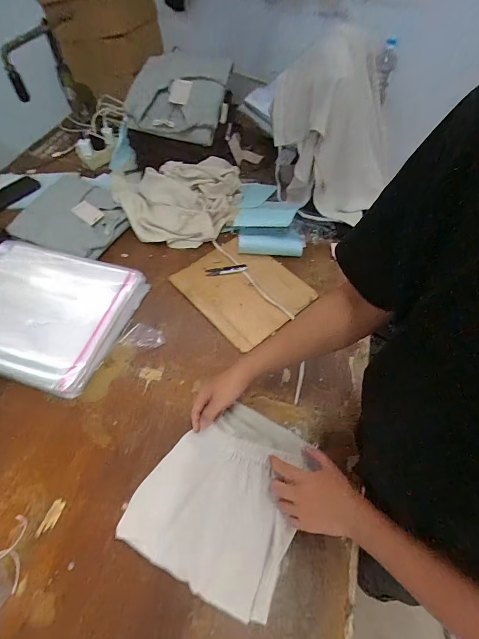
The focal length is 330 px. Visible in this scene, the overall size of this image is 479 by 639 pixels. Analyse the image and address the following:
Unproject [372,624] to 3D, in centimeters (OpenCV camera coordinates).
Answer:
(41.8, 95.8, 103.8)

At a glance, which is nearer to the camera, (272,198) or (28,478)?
(28,478)

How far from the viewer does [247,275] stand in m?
0.823

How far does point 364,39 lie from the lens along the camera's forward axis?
2.909 ft

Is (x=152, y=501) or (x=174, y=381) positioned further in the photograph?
(x=174, y=381)

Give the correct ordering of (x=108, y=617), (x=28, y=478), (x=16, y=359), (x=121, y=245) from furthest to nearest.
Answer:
(x=121, y=245)
(x=16, y=359)
(x=28, y=478)
(x=108, y=617)

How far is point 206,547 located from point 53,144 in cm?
129.3

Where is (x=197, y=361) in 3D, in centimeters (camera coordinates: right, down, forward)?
(-8.8, 8.8, 69.9)

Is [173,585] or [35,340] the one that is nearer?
[173,585]

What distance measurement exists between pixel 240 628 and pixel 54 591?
278 mm

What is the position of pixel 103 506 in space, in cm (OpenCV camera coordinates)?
(-22.7, 31.2, 55.3)

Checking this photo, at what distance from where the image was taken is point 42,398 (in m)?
0.635

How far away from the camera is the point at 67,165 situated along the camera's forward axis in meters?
1.044

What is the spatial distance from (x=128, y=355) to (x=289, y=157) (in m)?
0.814

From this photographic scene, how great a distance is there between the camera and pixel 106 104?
1.066 m

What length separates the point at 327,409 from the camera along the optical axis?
64.1 cm

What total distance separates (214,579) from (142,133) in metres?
1.041

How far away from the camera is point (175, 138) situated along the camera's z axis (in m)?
0.936

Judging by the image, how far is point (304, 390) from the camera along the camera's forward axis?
666mm

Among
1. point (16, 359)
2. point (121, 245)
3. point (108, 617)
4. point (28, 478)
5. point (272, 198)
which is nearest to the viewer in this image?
point (108, 617)

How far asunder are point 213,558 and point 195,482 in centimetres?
10.8

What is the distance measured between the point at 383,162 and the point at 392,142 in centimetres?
6.1

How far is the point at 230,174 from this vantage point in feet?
3.133
